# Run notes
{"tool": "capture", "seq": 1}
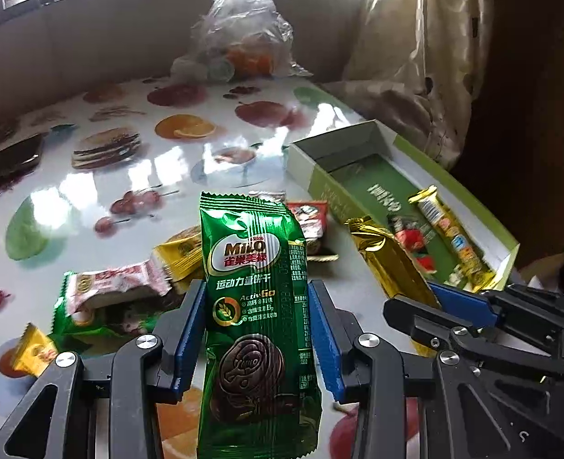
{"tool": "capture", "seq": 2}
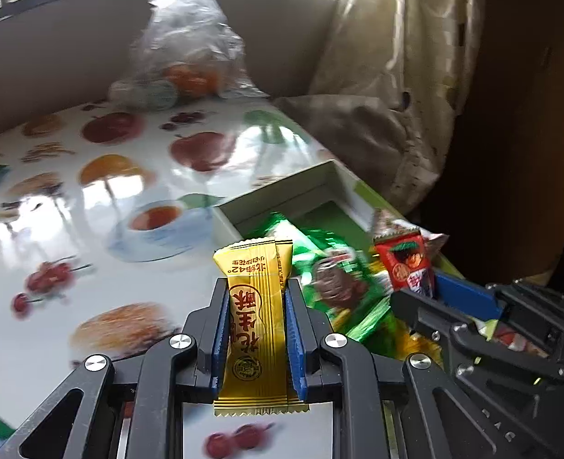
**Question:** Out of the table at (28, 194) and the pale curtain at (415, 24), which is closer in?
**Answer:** The table.

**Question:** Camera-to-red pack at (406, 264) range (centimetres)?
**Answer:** 14.9 cm.

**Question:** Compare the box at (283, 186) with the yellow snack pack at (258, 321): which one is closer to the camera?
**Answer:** The yellow snack pack.

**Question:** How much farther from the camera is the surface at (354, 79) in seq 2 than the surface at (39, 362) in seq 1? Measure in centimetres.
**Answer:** 49.2 cm.

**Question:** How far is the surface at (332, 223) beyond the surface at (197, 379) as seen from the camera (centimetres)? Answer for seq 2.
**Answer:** 21.1 cm.

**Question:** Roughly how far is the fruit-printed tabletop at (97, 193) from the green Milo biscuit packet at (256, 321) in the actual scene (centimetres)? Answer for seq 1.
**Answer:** 22.8 cm.

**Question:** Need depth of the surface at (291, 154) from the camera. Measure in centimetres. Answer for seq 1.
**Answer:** 27.5 cm.

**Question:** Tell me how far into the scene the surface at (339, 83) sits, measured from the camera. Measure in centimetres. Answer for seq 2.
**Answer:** 61.1 cm.

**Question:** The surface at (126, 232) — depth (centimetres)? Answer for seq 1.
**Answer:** 21.5 cm.

